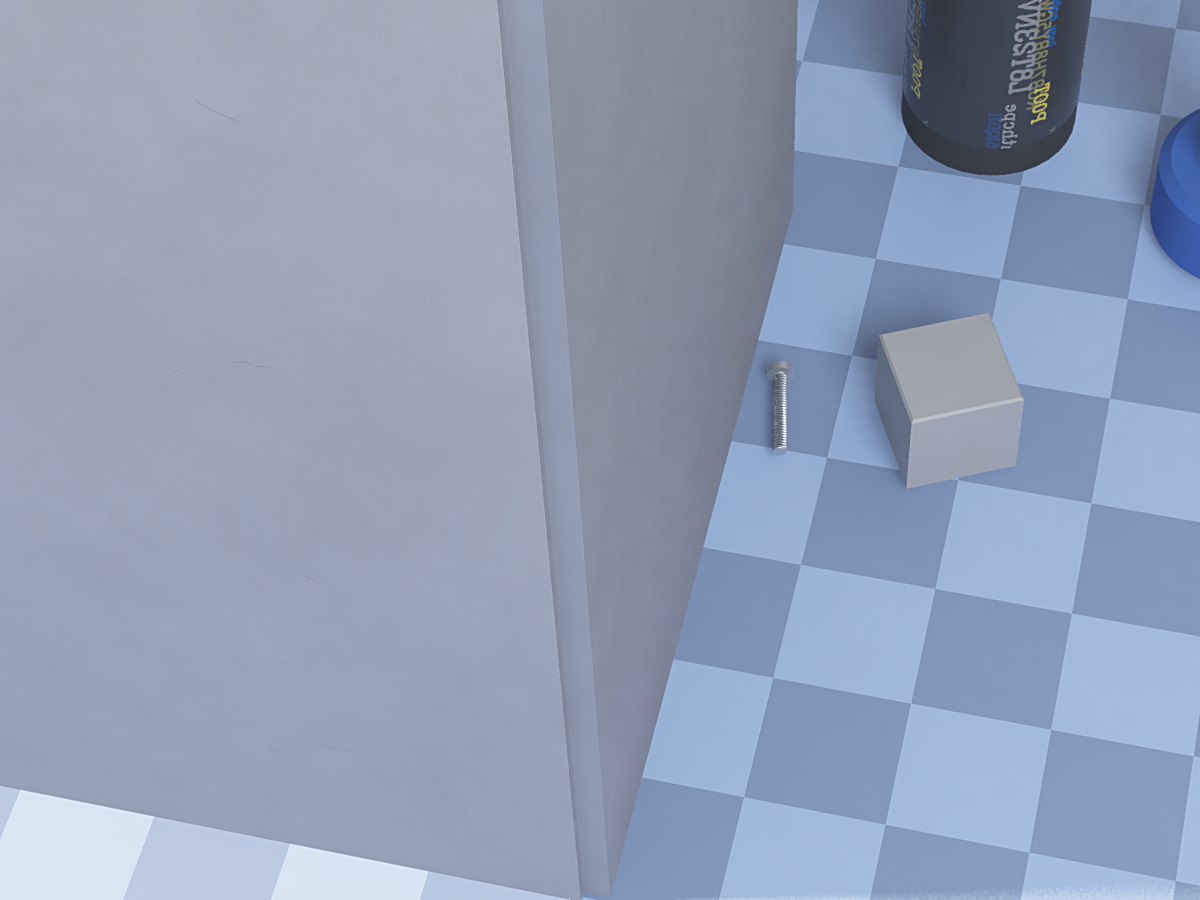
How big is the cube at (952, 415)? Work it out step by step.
Actual size ≈ 5.4 cm
Endpoints: (933, 324), (965, 475)
Size in pixels = √((965 − 933)² + (475 − 324)²) = 154 px
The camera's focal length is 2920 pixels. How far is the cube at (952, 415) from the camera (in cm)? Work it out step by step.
Depth = focal length × actual size / size in pixels = 2920 × 5.4 / 154 = 102.4 cm
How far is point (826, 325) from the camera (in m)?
1.050
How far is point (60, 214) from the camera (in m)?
0.693
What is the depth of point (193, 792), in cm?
92.1
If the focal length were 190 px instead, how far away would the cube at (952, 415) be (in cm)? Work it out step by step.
Depth = focal length × actual size / size in pixels = 190 × 5.4 / 154 = 6.7 cm
